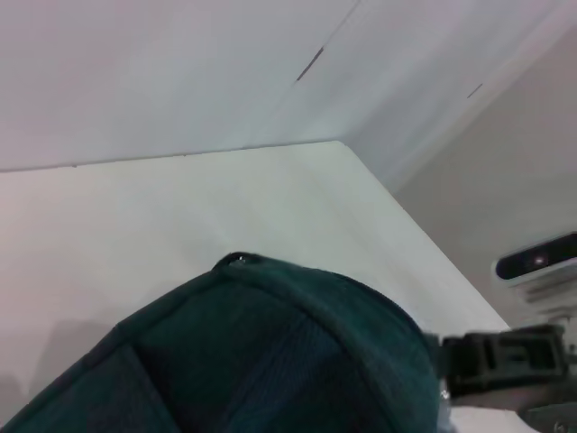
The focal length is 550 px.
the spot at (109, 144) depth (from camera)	17.6 in.
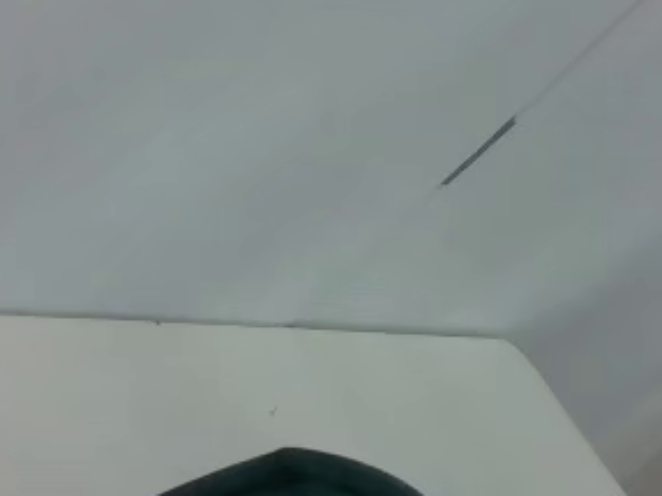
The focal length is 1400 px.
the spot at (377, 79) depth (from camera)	19.6 in.
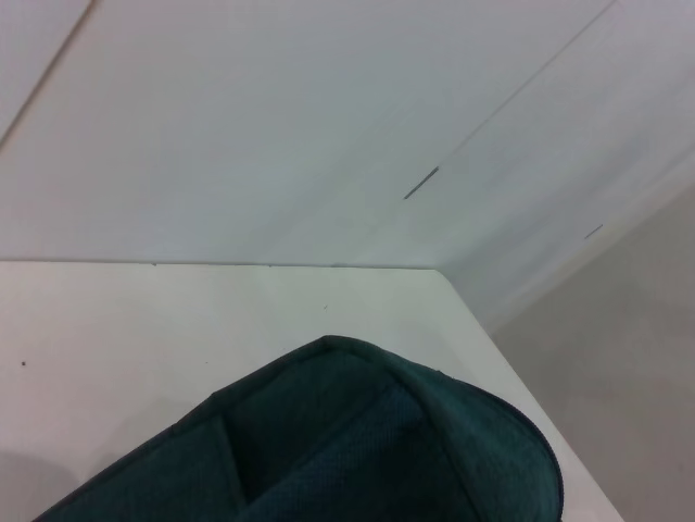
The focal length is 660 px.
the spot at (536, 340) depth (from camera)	58.5 in.
